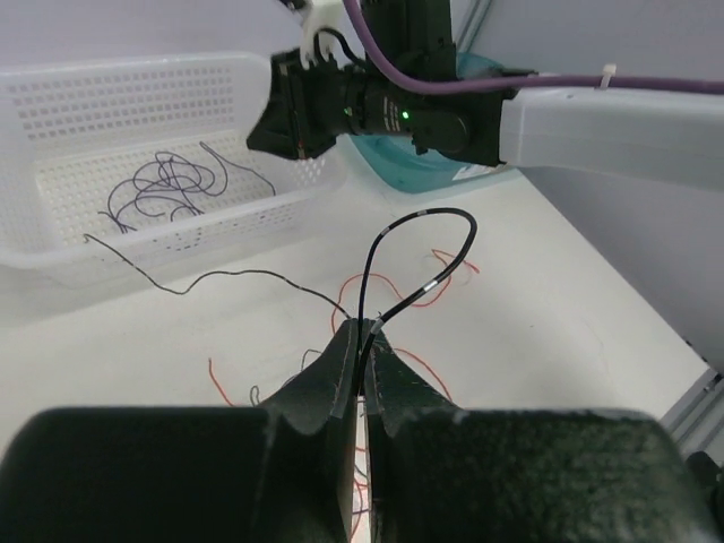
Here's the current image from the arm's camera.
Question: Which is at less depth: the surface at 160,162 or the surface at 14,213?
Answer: The surface at 14,213 sits closer.

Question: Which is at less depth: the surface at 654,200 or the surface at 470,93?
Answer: The surface at 470,93 sits closer.

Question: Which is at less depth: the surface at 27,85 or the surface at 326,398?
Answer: The surface at 326,398 sits closer.

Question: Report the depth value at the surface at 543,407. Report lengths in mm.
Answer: 527 millimetres from the camera.

